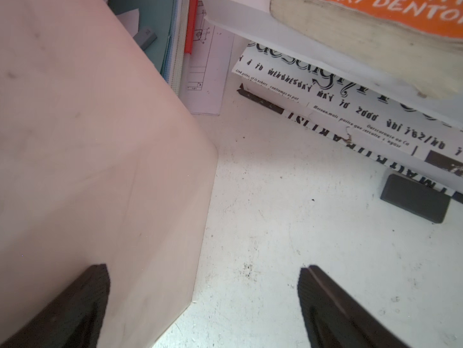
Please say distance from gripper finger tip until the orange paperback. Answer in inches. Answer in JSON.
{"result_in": 7.0}
